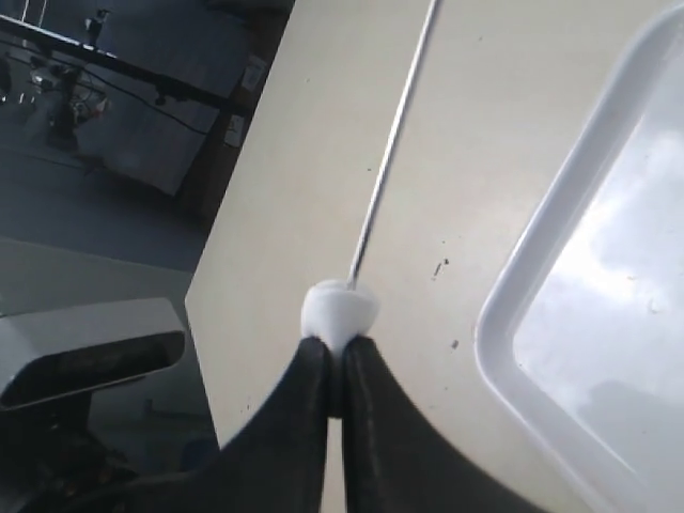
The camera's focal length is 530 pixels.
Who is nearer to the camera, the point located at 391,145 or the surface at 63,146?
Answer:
the point located at 391,145
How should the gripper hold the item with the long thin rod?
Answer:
Gently but firmly, without bending the rod.
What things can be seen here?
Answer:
A white tray, a thin rod with a white end, dark gripper fingers, a pale tabletop and a grey-and-black object at the lower left.
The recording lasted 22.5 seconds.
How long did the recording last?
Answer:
It lasted 22.5 seconds.
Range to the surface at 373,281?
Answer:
0.38 m
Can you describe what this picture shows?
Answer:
Dark gripper fingers hold the white end of a long thin rod over a pale tabletop, with a white tray on the right and a dim room in the background.
